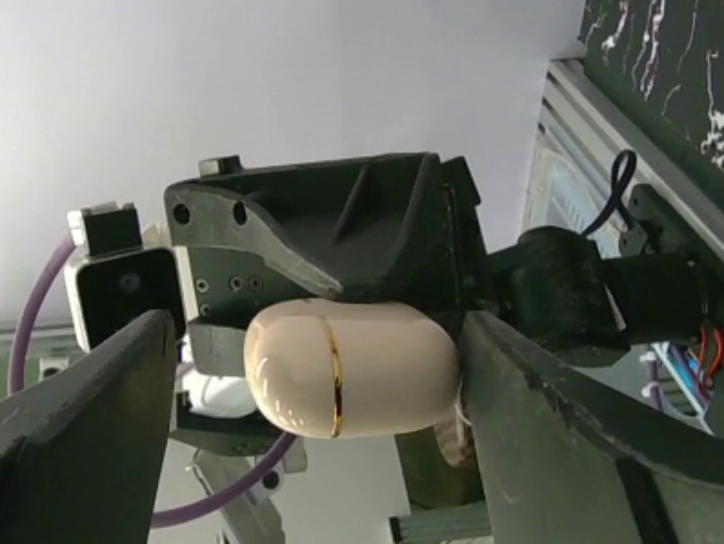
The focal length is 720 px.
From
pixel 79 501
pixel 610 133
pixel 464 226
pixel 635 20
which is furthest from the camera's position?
pixel 610 133

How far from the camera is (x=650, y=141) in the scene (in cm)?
56.8

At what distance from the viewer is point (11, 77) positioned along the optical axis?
0.652m

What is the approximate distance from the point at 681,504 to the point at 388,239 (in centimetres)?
14.4

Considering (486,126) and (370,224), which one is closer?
(370,224)

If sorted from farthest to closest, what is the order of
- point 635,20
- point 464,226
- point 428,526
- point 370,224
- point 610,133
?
point 428,526, point 610,133, point 635,20, point 464,226, point 370,224

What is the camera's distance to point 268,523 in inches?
34.97

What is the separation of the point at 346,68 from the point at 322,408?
1.971 ft

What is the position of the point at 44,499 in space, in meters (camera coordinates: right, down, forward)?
(-0.036, 0.026, 0.081)

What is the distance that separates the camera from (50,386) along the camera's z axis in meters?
0.097

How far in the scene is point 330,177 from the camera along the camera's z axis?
240 mm

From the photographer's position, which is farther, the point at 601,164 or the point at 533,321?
the point at 601,164

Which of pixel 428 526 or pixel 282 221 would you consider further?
pixel 428 526

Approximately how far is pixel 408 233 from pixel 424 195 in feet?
0.084

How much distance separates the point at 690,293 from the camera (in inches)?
19.26

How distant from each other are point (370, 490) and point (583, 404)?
265.9cm

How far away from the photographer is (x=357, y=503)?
8.556 ft

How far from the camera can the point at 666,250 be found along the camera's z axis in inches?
21.28

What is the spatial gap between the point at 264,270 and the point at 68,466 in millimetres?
174

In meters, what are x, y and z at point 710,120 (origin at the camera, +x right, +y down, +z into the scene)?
(0.236, -0.103, 0.488)

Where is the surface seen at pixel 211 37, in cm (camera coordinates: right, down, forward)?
(-14.2, -22.2, 65.5)

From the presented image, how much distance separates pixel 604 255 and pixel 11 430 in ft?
2.078

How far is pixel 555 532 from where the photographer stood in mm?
92
